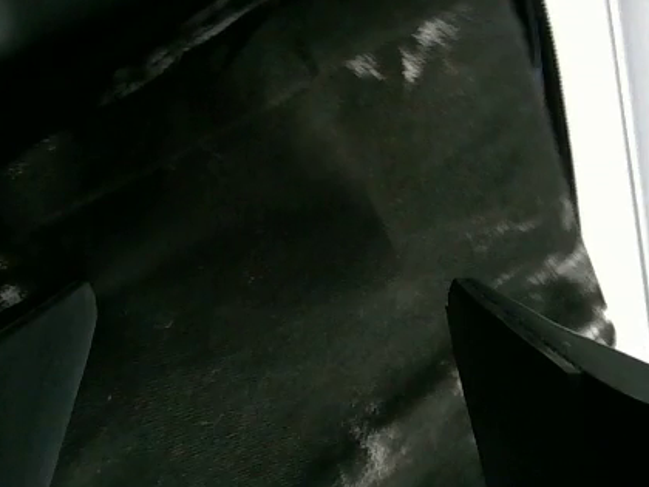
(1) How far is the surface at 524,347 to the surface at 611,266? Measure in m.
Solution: Roughly 0.481 m in a straight line.
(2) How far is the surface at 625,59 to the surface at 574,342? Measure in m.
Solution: Roughly 0.447 m in a straight line.
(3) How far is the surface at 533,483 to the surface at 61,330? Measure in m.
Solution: Roughly 0.087 m in a straight line.
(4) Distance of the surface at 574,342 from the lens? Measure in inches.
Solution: Roughly 4.0 in.
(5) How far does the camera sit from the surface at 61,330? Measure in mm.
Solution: Roughly 111 mm from the viewpoint.
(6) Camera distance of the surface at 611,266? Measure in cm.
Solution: That's 53.4 cm.
